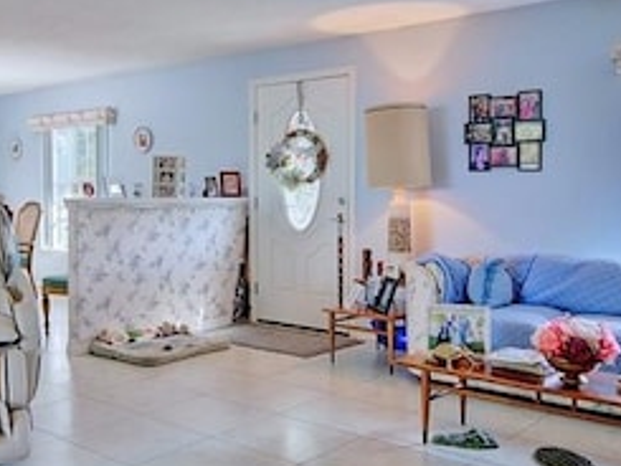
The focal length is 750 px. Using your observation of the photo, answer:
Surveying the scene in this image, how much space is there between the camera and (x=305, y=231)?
6198 millimetres

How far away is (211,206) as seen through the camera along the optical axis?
6.11 m

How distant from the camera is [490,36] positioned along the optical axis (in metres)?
5.25

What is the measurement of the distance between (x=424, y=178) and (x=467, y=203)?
38 centimetres

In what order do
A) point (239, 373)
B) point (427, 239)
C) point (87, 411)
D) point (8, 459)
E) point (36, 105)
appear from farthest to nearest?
point (36, 105) → point (427, 239) → point (239, 373) → point (87, 411) → point (8, 459)

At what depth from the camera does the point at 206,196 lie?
6.73m

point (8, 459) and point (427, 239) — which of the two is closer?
point (8, 459)

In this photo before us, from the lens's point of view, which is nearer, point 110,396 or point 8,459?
point 8,459

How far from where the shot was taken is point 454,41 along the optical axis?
540 cm

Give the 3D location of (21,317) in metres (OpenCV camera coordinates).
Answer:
(-1.28, 0.38, 3.16)

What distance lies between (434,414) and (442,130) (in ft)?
7.20

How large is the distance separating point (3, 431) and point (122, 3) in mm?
2750

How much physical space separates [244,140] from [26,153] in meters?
3.48

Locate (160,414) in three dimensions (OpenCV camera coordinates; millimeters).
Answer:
(-795, 938, 3860)

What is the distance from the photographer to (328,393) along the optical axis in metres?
4.39

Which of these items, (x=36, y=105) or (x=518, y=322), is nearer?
(x=518, y=322)

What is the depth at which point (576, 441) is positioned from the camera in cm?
380

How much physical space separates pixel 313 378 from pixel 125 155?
3.71 m

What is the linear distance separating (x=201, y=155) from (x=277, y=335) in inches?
75.0

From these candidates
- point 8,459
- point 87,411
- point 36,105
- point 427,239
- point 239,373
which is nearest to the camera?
point 8,459

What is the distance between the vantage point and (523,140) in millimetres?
5185

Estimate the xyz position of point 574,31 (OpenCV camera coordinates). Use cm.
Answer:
(159, -127, 496)

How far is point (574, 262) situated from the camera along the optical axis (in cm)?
475
